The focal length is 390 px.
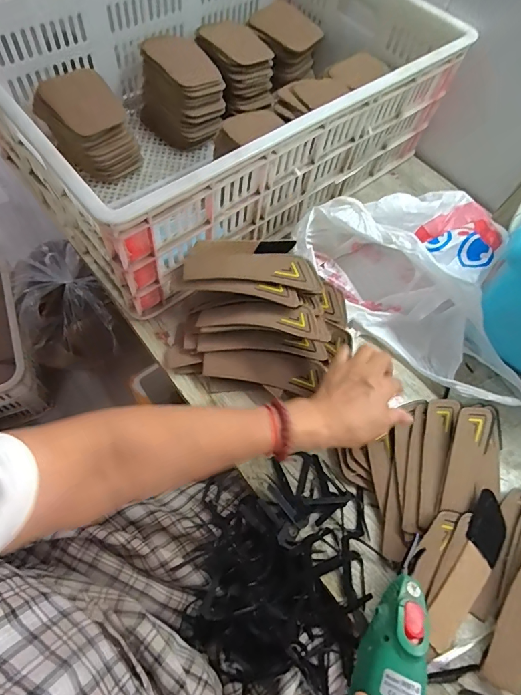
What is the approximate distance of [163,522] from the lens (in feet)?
1.340

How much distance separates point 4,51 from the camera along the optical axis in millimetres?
569

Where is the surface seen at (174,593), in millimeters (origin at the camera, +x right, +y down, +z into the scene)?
(-91, 259, 396)

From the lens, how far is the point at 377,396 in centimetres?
39.4

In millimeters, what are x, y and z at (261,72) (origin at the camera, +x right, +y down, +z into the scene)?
(-1, -481, 712)

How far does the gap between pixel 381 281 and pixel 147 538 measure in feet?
1.621

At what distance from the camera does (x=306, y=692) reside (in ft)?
1.250

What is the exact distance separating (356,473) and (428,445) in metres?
0.088

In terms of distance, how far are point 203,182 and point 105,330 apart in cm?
58.5

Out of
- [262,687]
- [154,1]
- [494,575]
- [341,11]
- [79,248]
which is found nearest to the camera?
[262,687]

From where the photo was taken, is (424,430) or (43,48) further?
(43,48)

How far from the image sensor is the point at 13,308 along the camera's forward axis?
0.922m

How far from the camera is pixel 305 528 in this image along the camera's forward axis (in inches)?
16.57

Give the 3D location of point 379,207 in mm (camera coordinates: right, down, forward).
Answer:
(158, -187, 548)

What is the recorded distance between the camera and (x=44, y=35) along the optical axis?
0.583 m

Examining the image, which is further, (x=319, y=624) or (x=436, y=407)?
(x=436, y=407)

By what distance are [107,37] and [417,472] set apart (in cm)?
79.6

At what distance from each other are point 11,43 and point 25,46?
0.087 ft

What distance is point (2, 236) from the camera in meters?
1.435

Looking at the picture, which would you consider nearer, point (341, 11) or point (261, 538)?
point (261, 538)

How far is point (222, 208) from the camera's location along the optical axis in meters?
0.474

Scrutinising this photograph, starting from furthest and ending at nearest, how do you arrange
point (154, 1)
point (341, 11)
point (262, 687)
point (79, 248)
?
point (341, 11) → point (154, 1) → point (79, 248) → point (262, 687)

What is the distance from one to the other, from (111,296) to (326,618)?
0.475 meters
